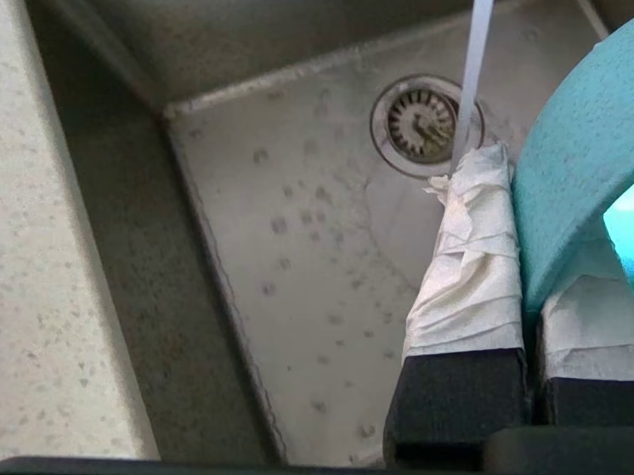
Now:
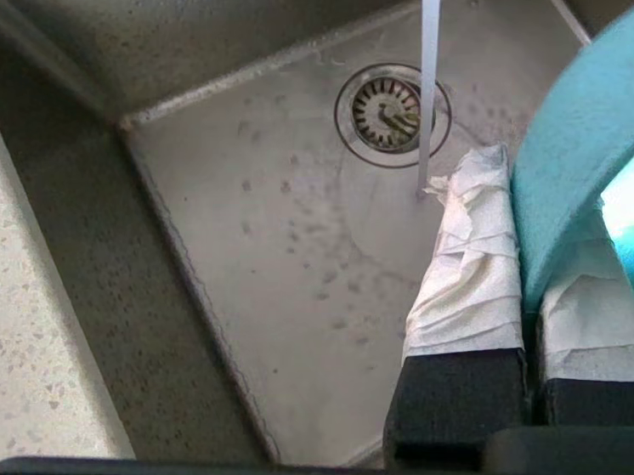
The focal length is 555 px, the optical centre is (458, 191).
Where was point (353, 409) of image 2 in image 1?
[361, 414]
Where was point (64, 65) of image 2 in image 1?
[118, 52]
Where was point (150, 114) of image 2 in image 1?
[193, 105]
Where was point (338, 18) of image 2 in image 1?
[382, 27]
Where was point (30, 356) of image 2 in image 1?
[66, 332]
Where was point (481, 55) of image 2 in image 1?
[519, 75]
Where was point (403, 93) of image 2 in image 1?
[438, 106]
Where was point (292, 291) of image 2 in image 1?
[313, 291]
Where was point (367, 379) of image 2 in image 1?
[378, 385]
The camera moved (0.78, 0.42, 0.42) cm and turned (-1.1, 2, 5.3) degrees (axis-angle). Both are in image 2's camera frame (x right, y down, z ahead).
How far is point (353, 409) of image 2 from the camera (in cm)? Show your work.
Match in image 1: (361, 414)
Lens distortion: small
Corrected for the turn = (361, 414) rotated by (1.1, -2, -5.3) degrees = (362, 412)
Shift in x = 362 - 353 = 9 px, too small to triangulate
Depth by eye ≈ 46.8 cm
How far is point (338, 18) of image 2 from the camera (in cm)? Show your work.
Match in image 1: (382, 27)
Lens distortion: small
Corrected for the turn = (382, 27) rotated by (1.1, -2, -5.3) degrees = (346, 23)
Shift in x = 346 - 338 = 8 px, too small to triangulate
Depth by eye ≈ 56.5 cm
